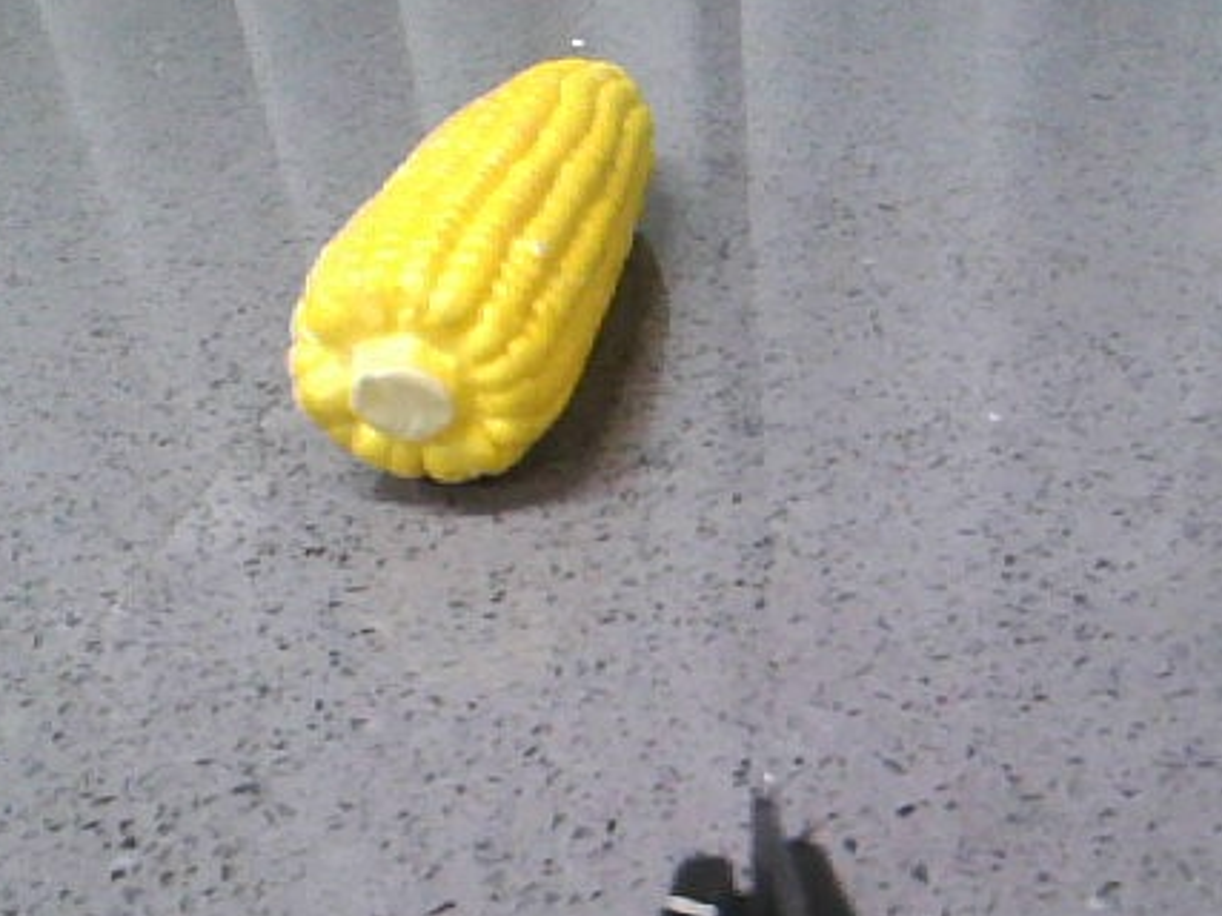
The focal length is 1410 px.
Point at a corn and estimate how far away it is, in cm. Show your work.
Position in the image: (450, 307)
Edge pixels: (358, 211), (605, 310)
Span in the image = sqrt((605 - 358)**2 + (310 - 211)**2) = 266 px
Actual span ~ 4.8 cm
Depth = focal length * actual span / span in the image = 1410 * 4.8 / 266 = 25.4 cm
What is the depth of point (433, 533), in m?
0.252
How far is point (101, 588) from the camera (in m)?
0.243
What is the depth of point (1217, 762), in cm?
19.4
